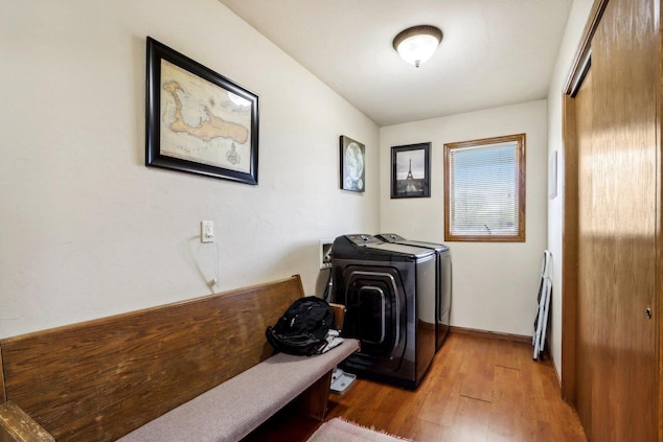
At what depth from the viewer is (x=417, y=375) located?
2277 millimetres

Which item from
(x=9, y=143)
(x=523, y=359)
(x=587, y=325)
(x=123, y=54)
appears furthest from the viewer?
(x=523, y=359)

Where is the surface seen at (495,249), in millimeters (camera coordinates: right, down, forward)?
(1765, 305, 3304)

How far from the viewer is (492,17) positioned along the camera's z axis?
6.13 ft

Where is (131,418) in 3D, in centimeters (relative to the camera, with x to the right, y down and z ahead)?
(-79, 78, 121)

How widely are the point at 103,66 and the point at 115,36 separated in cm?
16

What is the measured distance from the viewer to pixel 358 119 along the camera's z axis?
3.40 meters

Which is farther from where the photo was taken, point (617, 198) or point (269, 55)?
point (269, 55)

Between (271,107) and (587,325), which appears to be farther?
(271,107)

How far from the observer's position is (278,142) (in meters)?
2.23

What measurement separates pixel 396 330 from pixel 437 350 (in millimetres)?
953

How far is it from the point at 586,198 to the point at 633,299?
34.2 inches

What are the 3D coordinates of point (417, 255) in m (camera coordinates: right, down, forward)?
(0.65, 0.26, 2.29)

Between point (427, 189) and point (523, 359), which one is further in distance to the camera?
point (427, 189)

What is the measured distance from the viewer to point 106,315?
1243 millimetres

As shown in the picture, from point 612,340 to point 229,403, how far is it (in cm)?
160

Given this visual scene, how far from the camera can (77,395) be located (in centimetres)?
109

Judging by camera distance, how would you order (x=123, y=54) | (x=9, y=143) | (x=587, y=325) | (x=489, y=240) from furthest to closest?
(x=489, y=240)
(x=587, y=325)
(x=123, y=54)
(x=9, y=143)

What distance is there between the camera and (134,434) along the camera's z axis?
3.82ft

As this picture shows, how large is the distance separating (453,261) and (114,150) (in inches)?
129

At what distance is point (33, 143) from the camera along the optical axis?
3.53 feet

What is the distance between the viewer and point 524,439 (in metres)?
1.72

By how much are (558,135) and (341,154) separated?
1.76 m
